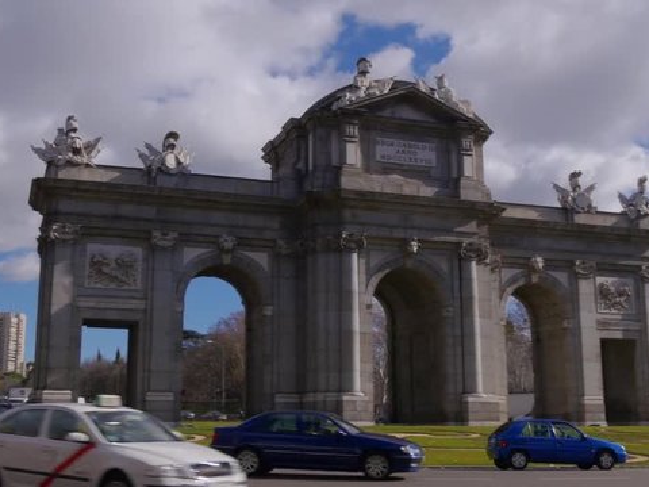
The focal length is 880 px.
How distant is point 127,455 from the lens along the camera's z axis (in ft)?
41.0

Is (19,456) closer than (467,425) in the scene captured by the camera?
Yes

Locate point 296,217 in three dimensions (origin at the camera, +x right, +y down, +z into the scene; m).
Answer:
(-1.45, -1.38, 45.95)

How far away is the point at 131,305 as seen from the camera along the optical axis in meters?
42.7

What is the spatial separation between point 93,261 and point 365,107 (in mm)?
15831

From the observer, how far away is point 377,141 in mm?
46117

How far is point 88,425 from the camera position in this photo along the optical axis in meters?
13.4

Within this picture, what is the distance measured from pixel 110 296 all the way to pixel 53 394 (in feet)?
17.6

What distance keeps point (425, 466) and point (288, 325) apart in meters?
19.8

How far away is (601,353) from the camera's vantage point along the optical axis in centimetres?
5218

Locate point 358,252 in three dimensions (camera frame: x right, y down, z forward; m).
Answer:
(1.72, 0.44, 43.96)

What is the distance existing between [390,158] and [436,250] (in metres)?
5.39

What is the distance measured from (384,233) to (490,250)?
7.13 m

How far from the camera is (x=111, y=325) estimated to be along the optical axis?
44.1 meters

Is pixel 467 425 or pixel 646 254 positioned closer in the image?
pixel 467 425

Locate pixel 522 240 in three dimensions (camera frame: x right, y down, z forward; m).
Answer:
(11.42, -0.20, 50.93)

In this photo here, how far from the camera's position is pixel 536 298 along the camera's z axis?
53.6m

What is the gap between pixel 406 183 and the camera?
45.9m

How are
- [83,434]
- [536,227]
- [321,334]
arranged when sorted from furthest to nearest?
[536,227] → [321,334] → [83,434]

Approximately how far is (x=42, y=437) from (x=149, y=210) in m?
30.4

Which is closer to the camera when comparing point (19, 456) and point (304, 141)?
point (19, 456)

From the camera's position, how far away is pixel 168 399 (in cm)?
4204

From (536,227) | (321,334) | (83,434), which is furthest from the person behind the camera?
(536,227)
